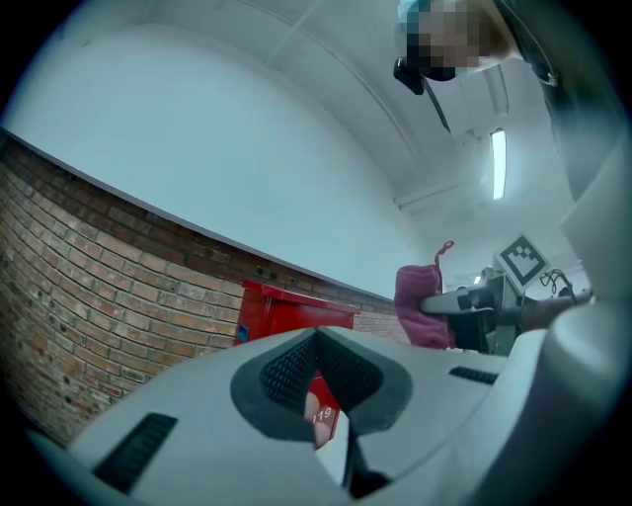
I'd like the distance from the camera to the spot at (453, 229). I need it in m. Tell me briefly.

About 2.267 meters.

Please compare the spot at (251, 163) and the spot at (285, 288) and say which is nearer to the camera. Tell me briefly.

Going with the spot at (251, 163).

What distance is the spot at (213, 214) from the camera at in m? Tell me briefly.

The depth is 0.468 meters.

how far away is the spot at (278, 310) from the camera in this shot
I need it in m. Tell me briefly.

I'd estimate 0.319 meters.

Give the depth of the spot at (342, 282) relative to the camera. I need it in m. Tell me briefly.

The camera is 0.862 meters from the spot at (342, 282).

What's the depth to the spot at (304, 189) in m? Tell me briefly.

0.764 meters, roughly.

